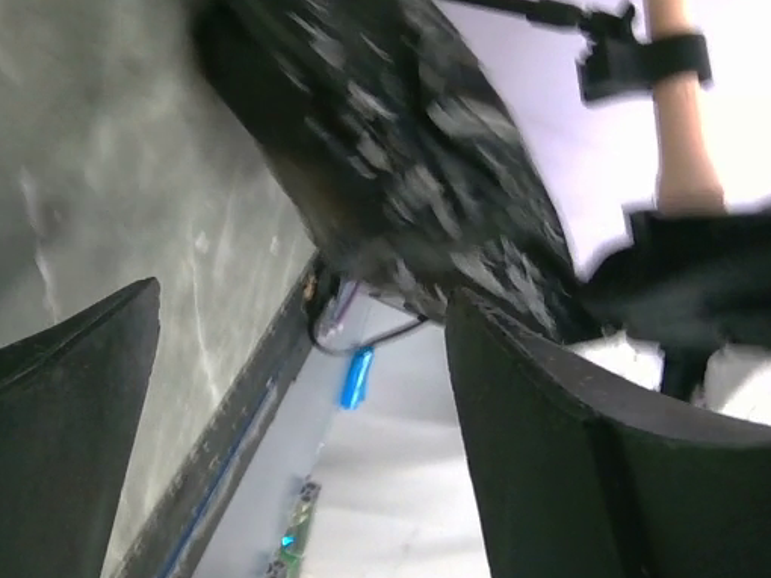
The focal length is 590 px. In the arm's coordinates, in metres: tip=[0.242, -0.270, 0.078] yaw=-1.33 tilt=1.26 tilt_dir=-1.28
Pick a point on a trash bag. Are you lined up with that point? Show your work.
Trash bag: at (381, 127)
Where the gripper would land if lowered vertically: (75, 232)
Offset right in the picture ≈ 0.052 m
Offset up in the picture ≈ 0.016 m
Picture right, in the arm's axes = (cos(yaw), sin(yaw)) = (cos(-1.33), sin(-1.33)) = (0.238, -0.971)
Picture up, in the arm's axes = (-sin(yaw), cos(yaw)) = (0.971, 0.238)
Move = offset right × picture right + offset up × picture up = 0.052 × (0.238, -0.971) + 0.016 × (0.971, 0.238) = (0.028, -0.047) m
Goal = tip + move = (0.242, -0.270) + (0.028, -0.047) = (0.270, -0.317) m
Distance to move = √(0.028² + (-0.047)²) = 0.055 m
Lined up (within 0.02 m)? 0.055 ≥ 0.02, so no
